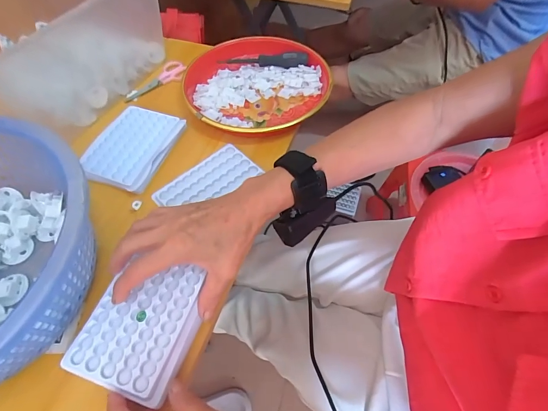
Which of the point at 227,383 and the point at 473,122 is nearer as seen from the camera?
the point at 473,122

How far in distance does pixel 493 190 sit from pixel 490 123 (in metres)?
0.075

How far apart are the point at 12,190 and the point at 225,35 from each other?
1.080m

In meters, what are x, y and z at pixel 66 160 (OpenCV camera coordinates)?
(-0.190, -0.042, 0.285)

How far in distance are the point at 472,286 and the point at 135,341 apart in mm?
293

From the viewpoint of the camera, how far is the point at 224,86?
48.4 cm

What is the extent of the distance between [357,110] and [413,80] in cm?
40.4

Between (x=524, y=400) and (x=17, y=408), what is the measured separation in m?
0.394

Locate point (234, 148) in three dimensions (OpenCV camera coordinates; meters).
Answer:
(-0.054, -0.077, 0.422)

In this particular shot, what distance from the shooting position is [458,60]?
2.404 ft

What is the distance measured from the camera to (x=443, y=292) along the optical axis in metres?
0.291

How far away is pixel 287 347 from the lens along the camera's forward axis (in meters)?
0.451

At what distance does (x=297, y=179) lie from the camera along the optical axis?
0.289 meters

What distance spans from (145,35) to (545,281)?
23.15 inches

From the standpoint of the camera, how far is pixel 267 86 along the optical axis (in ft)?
1.606

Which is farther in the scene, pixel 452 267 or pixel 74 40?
pixel 74 40

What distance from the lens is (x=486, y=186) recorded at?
235 millimetres

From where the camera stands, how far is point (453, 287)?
282 millimetres

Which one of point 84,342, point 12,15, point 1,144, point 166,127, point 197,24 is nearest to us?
point 84,342

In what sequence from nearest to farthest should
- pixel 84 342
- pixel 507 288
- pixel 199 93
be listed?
pixel 507 288 < pixel 84 342 < pixel 199 93

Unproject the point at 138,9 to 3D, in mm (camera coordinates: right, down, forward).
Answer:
(-197, -285, 454)

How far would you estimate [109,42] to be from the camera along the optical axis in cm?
49.6

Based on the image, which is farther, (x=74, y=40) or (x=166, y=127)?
(x=74, y=40)
